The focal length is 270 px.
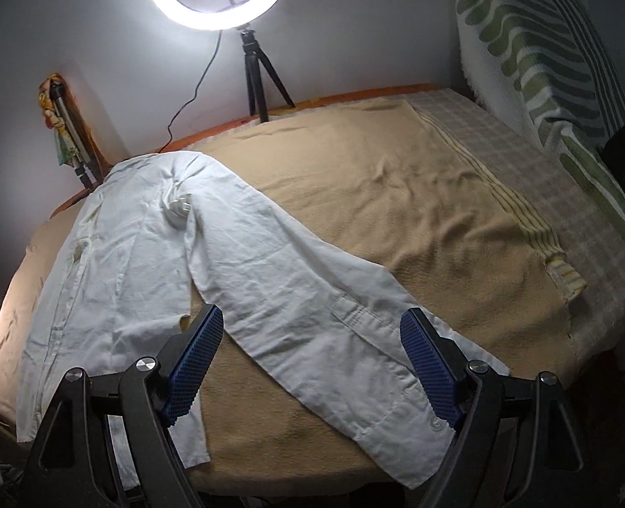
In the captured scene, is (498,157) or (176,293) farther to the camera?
(498,157)

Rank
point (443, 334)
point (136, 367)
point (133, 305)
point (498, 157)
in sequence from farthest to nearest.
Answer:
point (498, 157)
point (133, 305)
point (443, 334)
point (136, 367)

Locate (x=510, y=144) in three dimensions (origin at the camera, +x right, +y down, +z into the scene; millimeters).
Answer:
(323, -170, 330)

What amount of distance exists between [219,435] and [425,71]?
0.78 m

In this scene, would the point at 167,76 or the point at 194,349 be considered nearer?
the point at 194,349

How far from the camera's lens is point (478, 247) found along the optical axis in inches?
8.93

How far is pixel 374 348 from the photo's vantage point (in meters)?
0.19

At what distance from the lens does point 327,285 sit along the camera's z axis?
0.23 m

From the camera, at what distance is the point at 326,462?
5.92 inches

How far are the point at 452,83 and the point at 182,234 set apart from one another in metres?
0.72

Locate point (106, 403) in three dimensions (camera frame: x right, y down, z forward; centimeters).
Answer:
(-6.0, 4.5, 5.4)

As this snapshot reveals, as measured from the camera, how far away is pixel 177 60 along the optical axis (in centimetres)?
41.9

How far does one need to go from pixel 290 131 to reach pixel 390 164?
0.20 metres

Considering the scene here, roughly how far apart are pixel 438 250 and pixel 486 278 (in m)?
0.05

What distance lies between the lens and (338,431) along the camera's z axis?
0.16m

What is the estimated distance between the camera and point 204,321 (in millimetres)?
97

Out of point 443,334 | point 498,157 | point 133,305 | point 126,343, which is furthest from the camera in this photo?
point 498,157

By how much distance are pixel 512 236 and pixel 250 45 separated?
20.51 inches

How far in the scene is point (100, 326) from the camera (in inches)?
9.48

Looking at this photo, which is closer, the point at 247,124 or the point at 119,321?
the point at 119,321

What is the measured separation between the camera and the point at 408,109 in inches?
16.78

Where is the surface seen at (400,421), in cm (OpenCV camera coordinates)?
(5.9, 11.4, 15.4)

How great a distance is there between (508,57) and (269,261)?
1.954 feet
